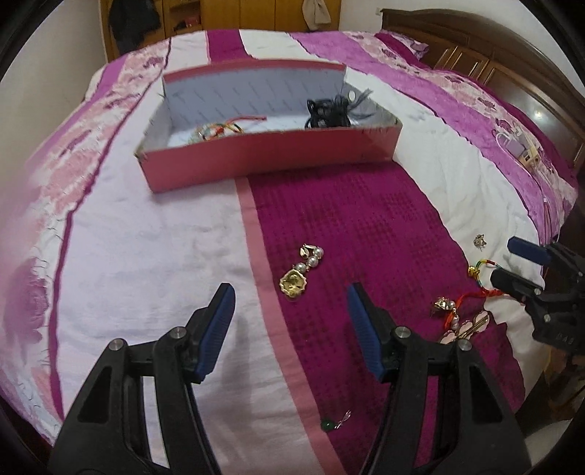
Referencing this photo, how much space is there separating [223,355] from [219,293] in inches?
1.83

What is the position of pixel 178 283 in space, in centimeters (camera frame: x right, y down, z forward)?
(-7.6, 3.5, 13.8)

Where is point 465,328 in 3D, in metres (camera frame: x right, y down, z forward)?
(0.146, 0.079, 0.129)

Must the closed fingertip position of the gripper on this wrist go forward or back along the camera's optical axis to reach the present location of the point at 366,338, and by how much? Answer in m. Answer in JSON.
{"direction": "back", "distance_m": 0.046}

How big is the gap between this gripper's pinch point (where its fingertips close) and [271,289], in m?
0.02

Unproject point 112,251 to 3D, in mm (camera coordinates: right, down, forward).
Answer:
(-147, 15, 145)

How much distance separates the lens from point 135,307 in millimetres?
124

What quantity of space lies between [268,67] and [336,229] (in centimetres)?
24.7

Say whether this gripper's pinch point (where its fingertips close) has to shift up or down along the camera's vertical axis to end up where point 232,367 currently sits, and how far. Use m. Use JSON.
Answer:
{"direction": "down", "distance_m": 0.045}

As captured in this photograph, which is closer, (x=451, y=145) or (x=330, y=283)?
(x=330, y=283)

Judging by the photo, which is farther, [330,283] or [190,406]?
[330,283]

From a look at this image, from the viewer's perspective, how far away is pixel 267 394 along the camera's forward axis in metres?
0.11

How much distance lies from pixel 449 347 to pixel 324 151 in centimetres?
18.7

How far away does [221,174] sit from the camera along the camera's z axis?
0.631 feet

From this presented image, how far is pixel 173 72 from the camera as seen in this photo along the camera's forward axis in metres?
0.21

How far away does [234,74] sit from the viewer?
245 mm

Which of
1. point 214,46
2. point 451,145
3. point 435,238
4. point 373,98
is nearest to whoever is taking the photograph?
point 435,238

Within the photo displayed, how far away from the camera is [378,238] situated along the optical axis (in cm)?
17.0

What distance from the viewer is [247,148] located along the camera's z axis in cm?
17.6

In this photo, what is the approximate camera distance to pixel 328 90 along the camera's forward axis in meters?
0.30

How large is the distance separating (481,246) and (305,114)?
11.46 inches

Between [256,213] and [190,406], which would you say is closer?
[190,406]

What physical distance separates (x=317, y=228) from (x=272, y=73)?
240mm

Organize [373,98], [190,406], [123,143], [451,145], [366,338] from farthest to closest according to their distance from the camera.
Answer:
[373,98], [451,145], [123,143], [366,338], [190,406]

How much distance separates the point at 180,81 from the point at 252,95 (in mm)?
108

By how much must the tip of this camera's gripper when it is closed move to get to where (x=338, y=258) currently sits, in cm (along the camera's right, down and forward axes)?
(3.6, -1.7, 2.8)

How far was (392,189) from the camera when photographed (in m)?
0.20
